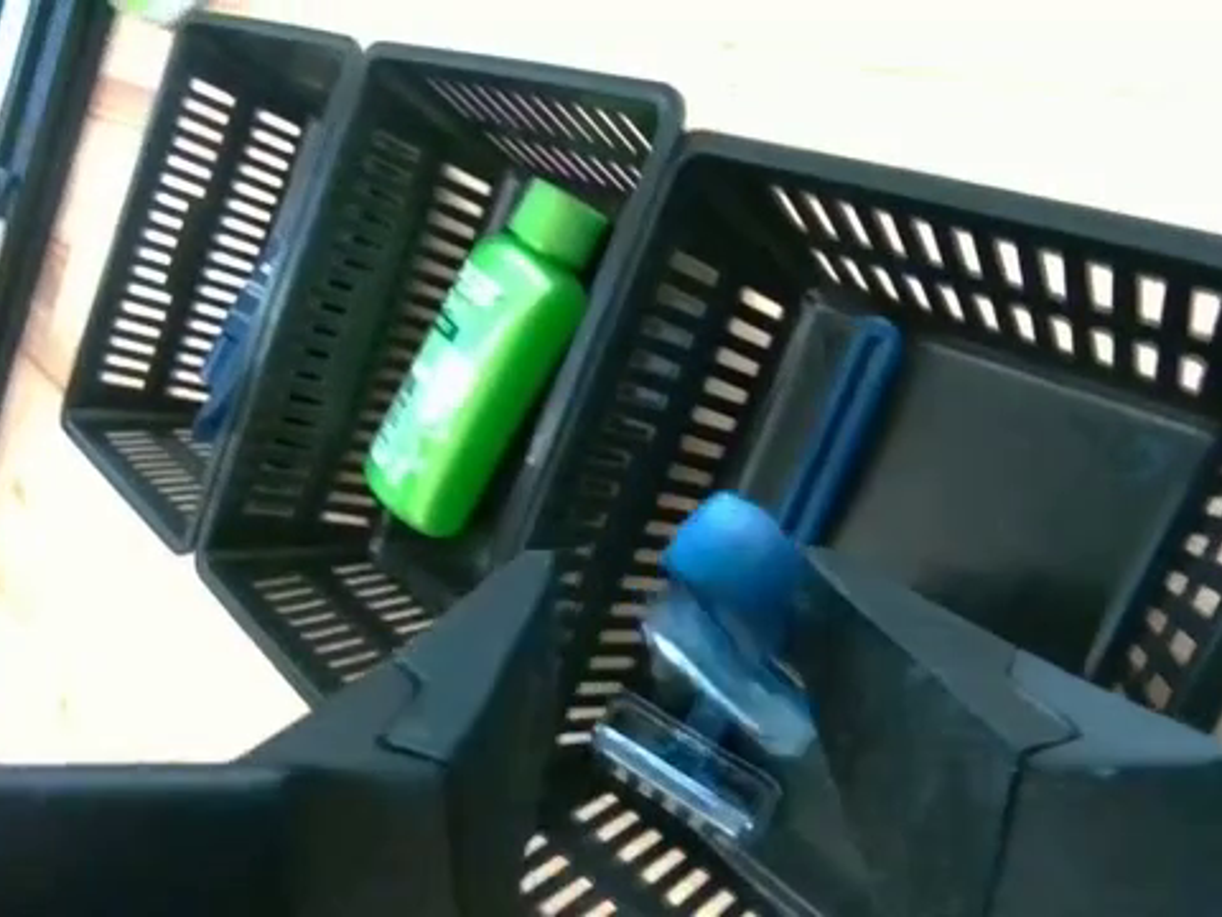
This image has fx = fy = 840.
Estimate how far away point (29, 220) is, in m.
0.462
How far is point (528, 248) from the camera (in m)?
0.216
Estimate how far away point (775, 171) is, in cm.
14.5
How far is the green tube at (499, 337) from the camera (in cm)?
22.2
